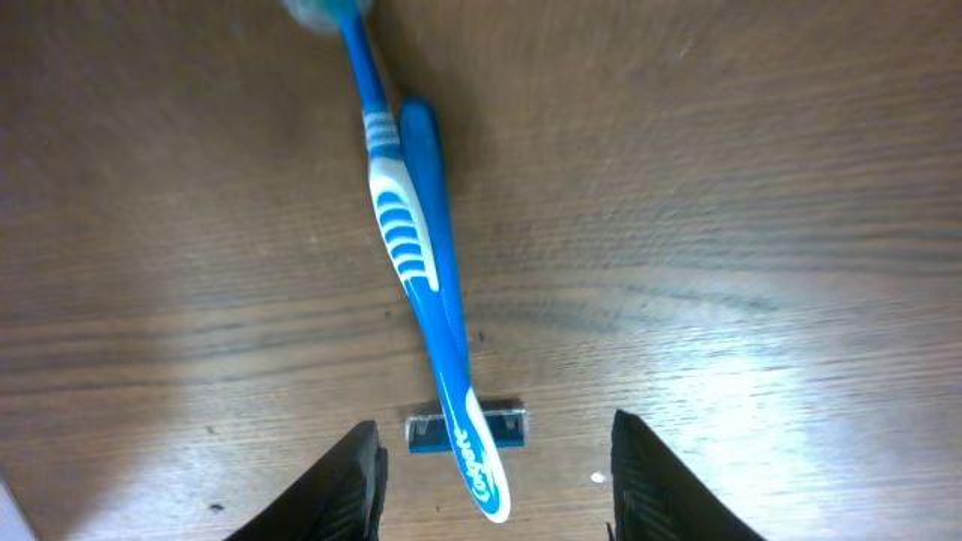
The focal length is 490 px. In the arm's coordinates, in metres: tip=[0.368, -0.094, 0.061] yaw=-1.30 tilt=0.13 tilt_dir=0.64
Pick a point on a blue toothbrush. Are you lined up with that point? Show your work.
Blue toothbrush: at (406, 175)
Where the gripper would land: (487, 310)
Error right in the image: about -0.023 m
Error up in the image: about 0.046 m
Image right, in the arm's axes = (cos(yaw), sin(yaw)) = (cos(-1.30), sin(-1.30)) = (0.267, -0.964)
Image up, in the arm's axes = (-sin(yaw), cos(yaw)) = (0.964, 0.267)
Move = error right * image right + error up * image up = -0.023 * (0.267, -0.964) + 0.046 * (0.964, 0.267) = (0.038, 0.034) m
Goal = tip + move = (0.368, -0.094) + (0.038, 0.034) = (0.406, -0.060) m
Length of the move = sqrt(0.038^2 + 0.034^2) = 0.051 m
Lined up (within 0.02 m)? 0.051 >= 0.02, so no
